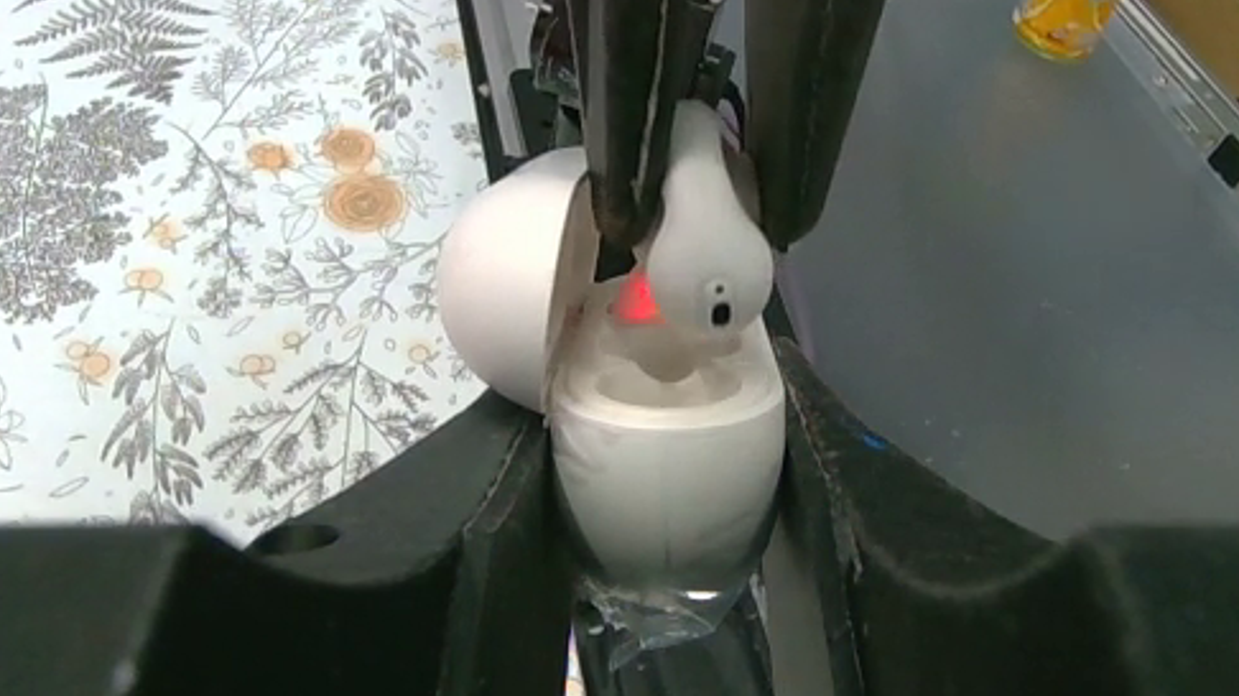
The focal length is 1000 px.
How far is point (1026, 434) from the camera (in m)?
0.499
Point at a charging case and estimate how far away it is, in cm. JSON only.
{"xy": [664, 419], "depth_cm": 9.3}
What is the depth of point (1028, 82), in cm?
72.9
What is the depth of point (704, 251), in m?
0.098
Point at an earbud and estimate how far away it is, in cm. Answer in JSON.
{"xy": [710, 261], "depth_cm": 9.8}
